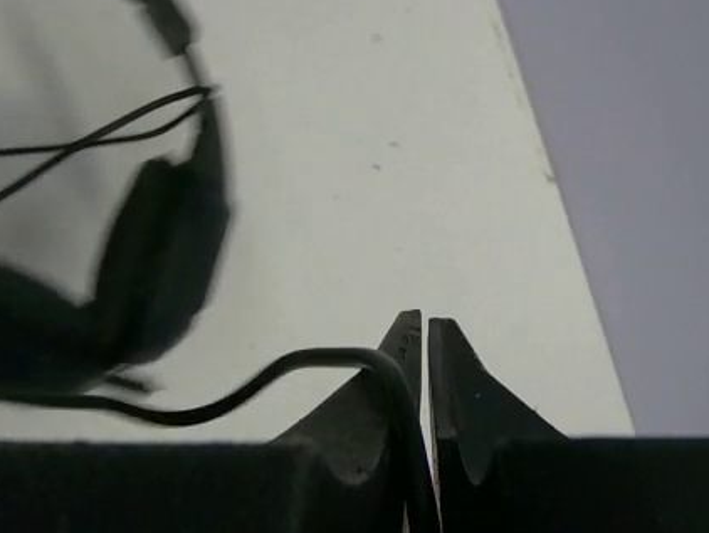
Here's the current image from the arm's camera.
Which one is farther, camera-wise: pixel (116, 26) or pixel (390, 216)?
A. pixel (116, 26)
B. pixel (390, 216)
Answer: B.
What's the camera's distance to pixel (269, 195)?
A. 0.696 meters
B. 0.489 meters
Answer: B.
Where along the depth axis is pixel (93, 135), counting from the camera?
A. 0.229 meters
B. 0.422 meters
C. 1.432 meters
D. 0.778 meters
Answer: B.
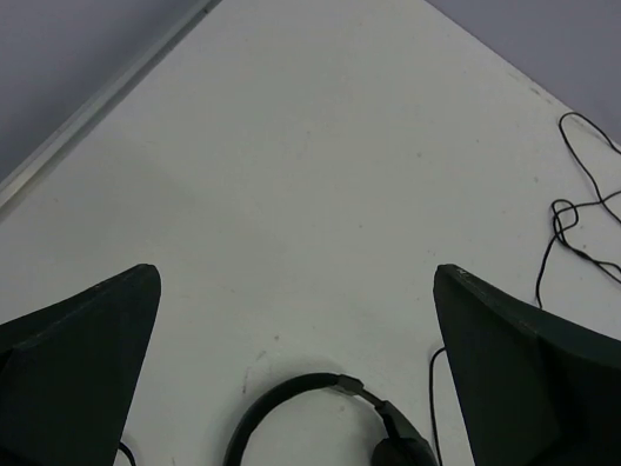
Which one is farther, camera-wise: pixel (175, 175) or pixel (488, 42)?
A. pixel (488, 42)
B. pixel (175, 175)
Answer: A.
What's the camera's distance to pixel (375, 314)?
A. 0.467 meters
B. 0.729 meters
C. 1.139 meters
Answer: A.
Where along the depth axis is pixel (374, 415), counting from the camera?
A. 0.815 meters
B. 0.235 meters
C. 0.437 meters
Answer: C.
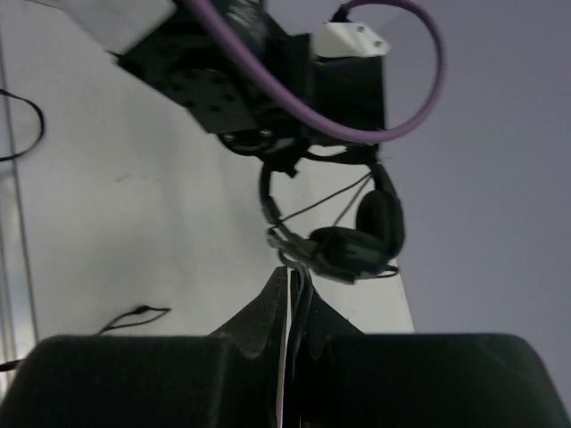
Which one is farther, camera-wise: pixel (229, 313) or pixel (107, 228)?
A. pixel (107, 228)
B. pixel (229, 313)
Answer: B.
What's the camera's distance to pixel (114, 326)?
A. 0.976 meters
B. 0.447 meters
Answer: B.
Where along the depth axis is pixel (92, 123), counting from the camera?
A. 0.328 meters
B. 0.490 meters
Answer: B.
